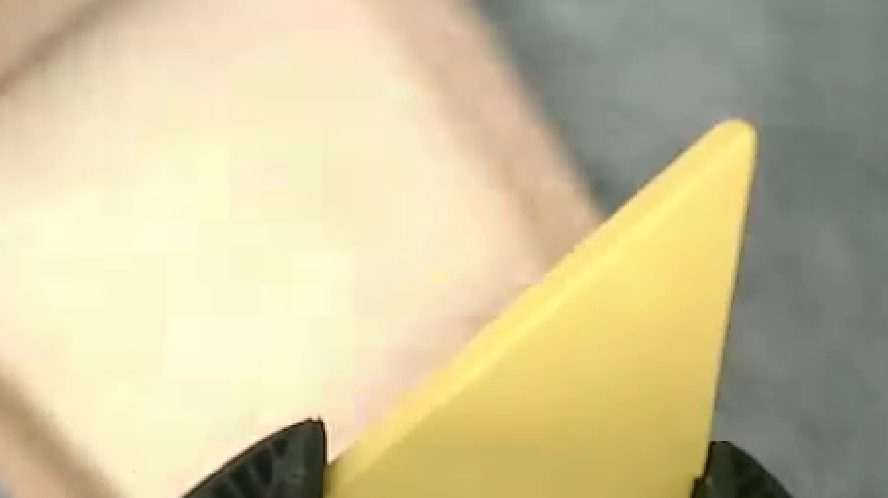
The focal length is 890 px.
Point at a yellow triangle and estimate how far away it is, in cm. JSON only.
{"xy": [524, 483], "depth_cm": 12.0}
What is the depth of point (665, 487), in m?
0.122
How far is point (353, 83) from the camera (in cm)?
15.3
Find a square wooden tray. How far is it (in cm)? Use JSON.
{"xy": [218, 169], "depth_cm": 15.9}
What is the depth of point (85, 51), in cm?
15.2
